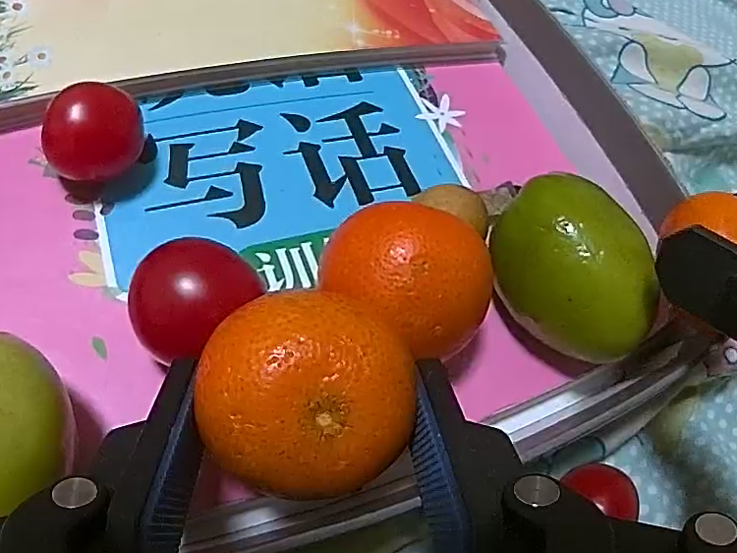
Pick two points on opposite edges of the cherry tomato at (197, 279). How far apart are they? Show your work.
True size ≈ 2.8 cm
Edges: (138, 337), (230, 249)
Size in the image = √((230 - 138)² + (337 - 249)²) = 127 px
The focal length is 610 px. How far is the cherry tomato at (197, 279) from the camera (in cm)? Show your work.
Depth = focal length · true size / size in the image = 610 · 2.8 / 127 = 13.4 cm
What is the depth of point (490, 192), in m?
0.193
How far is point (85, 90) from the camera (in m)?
0.155
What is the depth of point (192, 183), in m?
0.173
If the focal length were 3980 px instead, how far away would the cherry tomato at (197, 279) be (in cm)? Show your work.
Depth = focal length · true size / size in the image = 3980 · 2.8 / 127 = 87.7 cm
